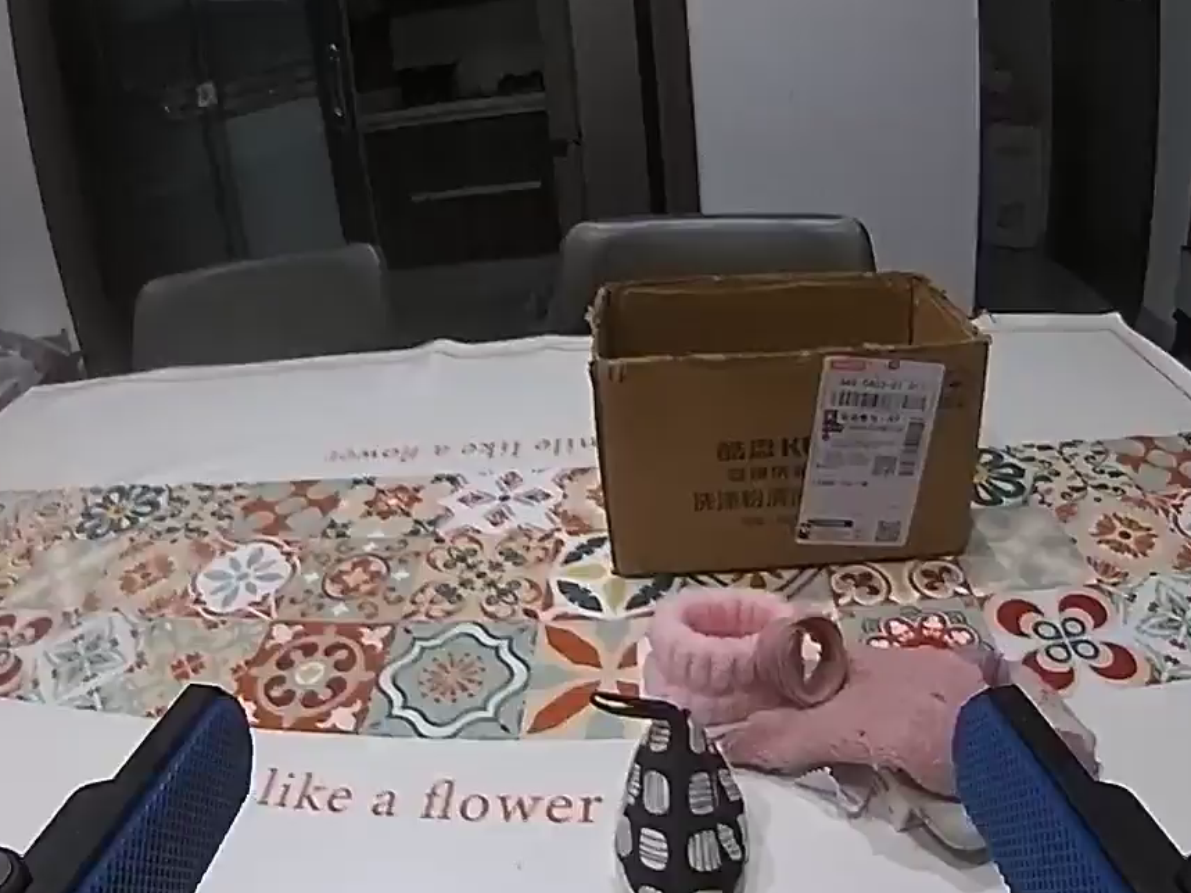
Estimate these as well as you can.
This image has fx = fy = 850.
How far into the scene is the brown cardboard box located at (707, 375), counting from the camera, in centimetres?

I'd estimate 47.0 cm.

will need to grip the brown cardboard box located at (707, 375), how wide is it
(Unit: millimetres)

My estimate is 230 mm.

